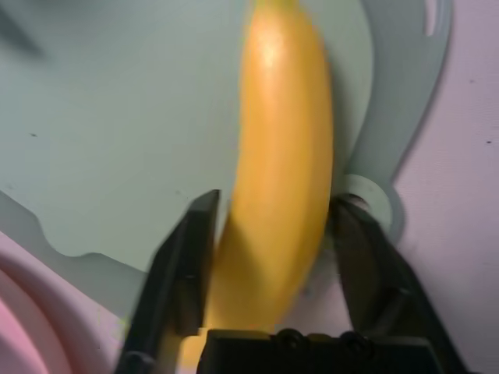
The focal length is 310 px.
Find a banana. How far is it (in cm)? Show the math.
Location: (273, 233)
Edges: (235, 182), (328, 200)
Size in pixels = sqrt((328 - 235)^2 + (200 - 182)^2) = 95 px
Actual size ≈ 3.2 cm
Depth = focal length * actual size / size in pixels = 310 * 3.2 / 95 = 10.4 cm
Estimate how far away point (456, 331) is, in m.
0.12
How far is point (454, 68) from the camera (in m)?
0.11
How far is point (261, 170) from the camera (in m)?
0.10
